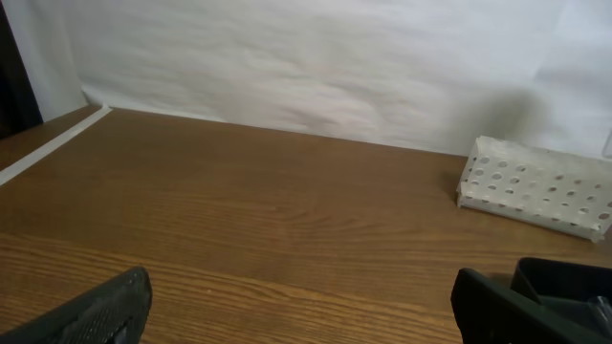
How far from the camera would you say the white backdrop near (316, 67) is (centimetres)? 57.2
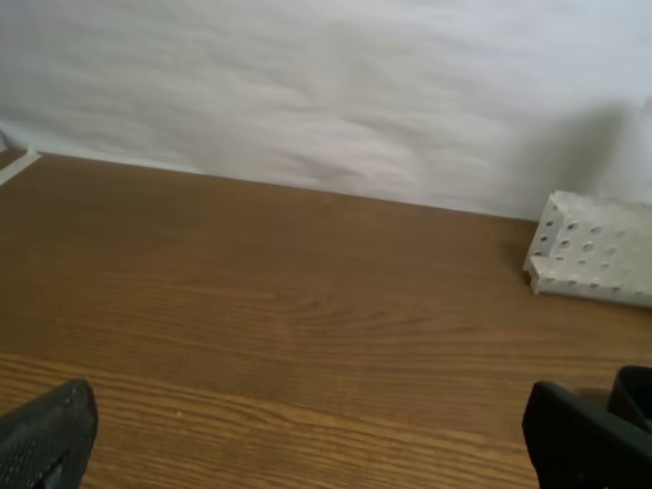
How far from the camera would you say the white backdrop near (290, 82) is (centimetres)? 57.2
